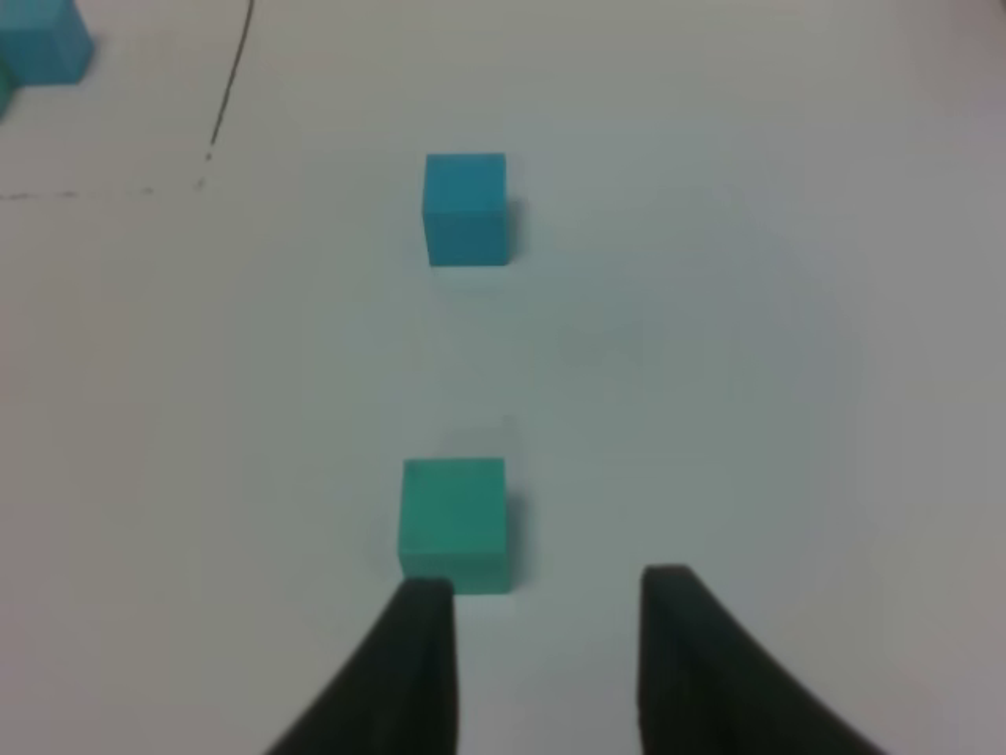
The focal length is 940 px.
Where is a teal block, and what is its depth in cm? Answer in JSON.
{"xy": [453, 524], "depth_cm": 35.2}
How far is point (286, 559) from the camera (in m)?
0.387
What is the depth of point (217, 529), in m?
0.396
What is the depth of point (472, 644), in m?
0.363
